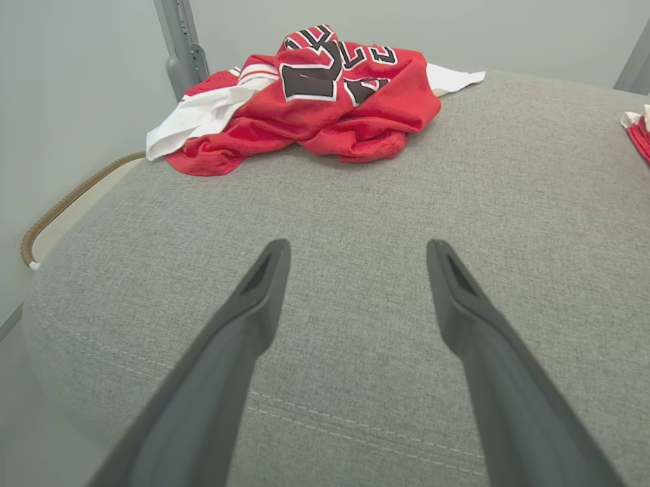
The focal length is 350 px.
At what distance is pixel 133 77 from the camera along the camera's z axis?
661mm

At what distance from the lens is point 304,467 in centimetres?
17.7

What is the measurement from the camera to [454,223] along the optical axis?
230 mm

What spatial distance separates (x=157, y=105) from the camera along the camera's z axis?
741 mm

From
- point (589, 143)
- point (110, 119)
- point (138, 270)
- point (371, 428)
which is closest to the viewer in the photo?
point (371, 428)

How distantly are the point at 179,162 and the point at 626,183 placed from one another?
363mm

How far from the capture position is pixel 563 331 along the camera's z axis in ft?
0.599

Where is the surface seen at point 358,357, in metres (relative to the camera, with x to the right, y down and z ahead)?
(0.018, 0.062, 0.187)

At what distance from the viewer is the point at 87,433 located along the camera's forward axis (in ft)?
0.753

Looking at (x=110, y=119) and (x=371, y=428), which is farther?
(x=110, y=119)

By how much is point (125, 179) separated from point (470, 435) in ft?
1.046

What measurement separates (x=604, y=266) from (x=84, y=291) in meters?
0.332

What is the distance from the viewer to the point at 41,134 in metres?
0.508

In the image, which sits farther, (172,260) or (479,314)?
(172,260)

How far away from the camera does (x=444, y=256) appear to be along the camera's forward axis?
0.094 metres

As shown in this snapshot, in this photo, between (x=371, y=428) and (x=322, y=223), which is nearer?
(x=371, y=428)

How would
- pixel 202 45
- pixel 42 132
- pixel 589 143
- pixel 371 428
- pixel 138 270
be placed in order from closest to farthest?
pixel 371 428
pixel 138 270
pixel 589 143
pixel 42 132
pixel 202 45

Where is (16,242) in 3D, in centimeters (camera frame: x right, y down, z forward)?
(-44.1, -0.2, 49.8)

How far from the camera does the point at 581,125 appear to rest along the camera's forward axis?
0.305 m

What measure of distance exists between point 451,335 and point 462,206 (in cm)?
17.7

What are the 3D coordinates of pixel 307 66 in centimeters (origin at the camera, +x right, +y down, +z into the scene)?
(-1.4, -13.9, 26.3)

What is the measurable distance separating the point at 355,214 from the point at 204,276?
10.7 centimetres

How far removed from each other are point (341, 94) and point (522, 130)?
0.177 meters
